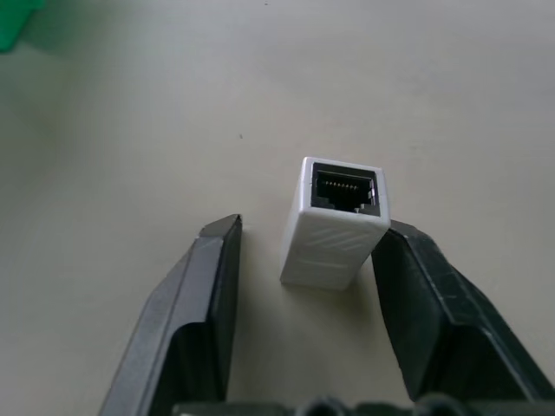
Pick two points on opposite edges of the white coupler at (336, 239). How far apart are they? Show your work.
Real span ≈ 3.6 cm
Opposite edges: (329, 288), (349, 163)
Span in pixels = √((349 − 329)² + (288 − 163)²) = 127 px
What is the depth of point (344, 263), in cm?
9.0
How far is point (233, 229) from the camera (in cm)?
9.2
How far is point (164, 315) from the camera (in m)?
0.06
